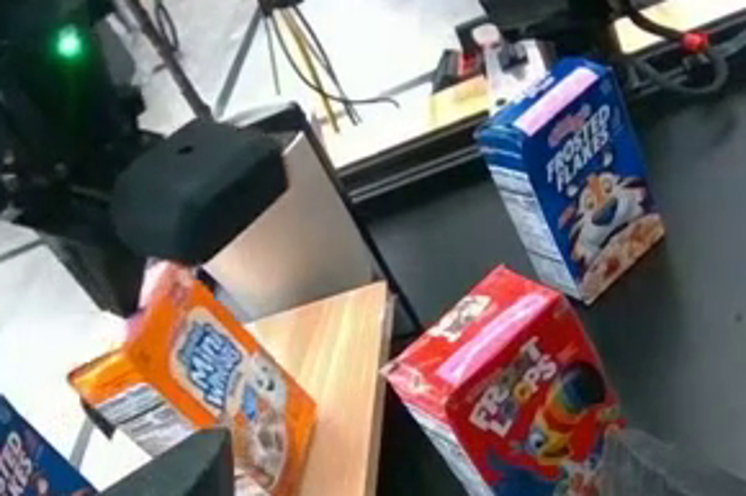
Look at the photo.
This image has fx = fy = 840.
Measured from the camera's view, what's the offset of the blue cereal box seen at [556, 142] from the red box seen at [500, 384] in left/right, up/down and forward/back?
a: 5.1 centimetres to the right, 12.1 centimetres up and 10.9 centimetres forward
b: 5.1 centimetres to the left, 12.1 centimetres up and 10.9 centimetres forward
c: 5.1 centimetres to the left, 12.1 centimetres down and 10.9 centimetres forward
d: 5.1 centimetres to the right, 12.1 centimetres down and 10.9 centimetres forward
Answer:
a
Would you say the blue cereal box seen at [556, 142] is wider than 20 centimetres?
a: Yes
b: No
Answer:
b
